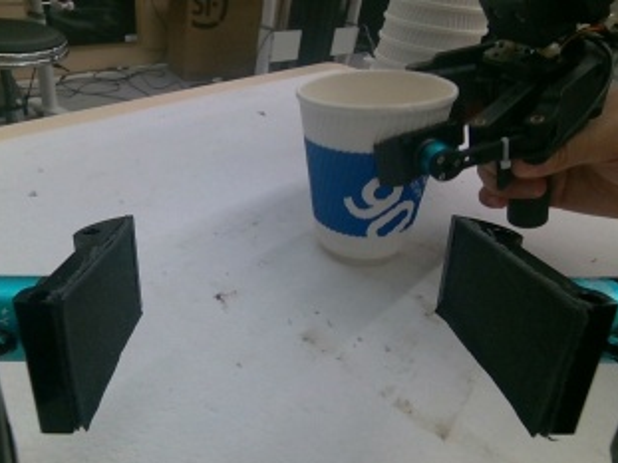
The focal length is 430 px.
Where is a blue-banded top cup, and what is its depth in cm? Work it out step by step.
Pixel: (352, 221)
Edges: (376, 70), (376, 259)
Size in the image = 259 - 70 = 189 px
Physical size ~ 11.1 cm
Distance = focal length * physical size / size in the image = 430 * 11.1 / 189 = 25.3 cm
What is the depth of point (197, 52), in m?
2.523
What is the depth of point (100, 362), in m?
0.083
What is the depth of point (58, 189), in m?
0.298
